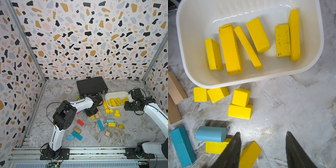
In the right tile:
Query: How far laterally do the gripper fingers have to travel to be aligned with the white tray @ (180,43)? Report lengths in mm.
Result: 147 millimetres to the left
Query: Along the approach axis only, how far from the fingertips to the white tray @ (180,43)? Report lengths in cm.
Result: 11 centimetres
